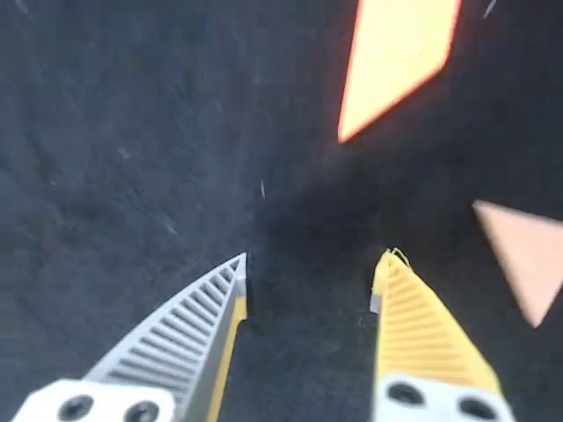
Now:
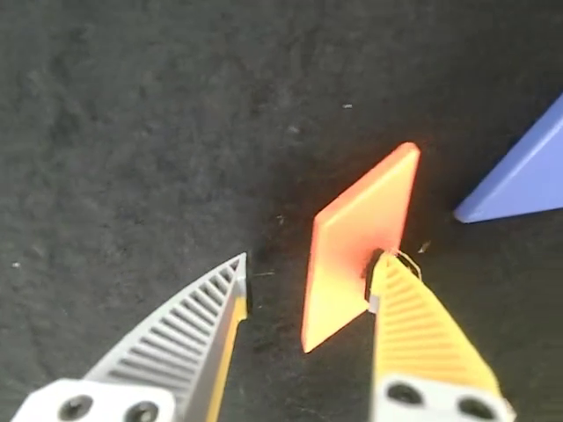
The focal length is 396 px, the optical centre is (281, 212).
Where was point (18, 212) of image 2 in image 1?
out of view
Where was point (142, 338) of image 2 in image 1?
on the gripper
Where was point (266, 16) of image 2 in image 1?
out of view
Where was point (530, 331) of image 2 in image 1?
out of view
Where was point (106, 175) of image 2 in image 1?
out of view
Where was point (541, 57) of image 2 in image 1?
out of view
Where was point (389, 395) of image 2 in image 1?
on the gripper
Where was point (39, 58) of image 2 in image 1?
out of view
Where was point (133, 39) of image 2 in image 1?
out of view
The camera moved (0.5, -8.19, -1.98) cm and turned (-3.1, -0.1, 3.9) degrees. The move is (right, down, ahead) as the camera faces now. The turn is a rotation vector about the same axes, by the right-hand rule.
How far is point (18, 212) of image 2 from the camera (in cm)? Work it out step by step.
Match in image 1: out of view, so can't triangulate
Depth ≈ 12.7 cm
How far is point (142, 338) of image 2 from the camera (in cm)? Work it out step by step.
Match in image 1: it moves with the camera, so can't triangulate
Depth ≈ 9.1 cm
